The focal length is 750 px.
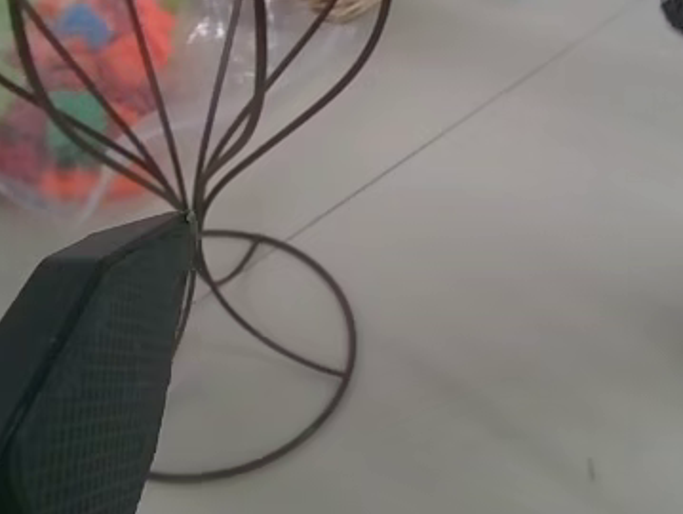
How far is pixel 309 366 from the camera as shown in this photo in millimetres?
378

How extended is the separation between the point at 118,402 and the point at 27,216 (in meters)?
0.397

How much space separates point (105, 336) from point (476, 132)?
1.537 feet

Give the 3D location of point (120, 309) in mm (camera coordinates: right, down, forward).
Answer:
(-22, 5, 79)

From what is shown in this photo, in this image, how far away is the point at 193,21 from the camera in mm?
532

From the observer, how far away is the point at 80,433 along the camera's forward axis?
0.231ft

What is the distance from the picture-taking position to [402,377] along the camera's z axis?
37.8 cm

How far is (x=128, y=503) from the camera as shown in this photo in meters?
0.081

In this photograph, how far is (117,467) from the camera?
0.254 ft

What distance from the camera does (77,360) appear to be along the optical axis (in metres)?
0.069

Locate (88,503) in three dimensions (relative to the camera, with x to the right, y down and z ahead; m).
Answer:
(-0.023, 0.022, 0.072)

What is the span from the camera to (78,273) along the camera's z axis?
77 mm

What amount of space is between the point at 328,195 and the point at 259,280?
3.11 inches

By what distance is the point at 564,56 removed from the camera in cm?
59.4

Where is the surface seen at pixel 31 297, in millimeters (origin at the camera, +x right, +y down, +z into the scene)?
(-30, 4, 74)
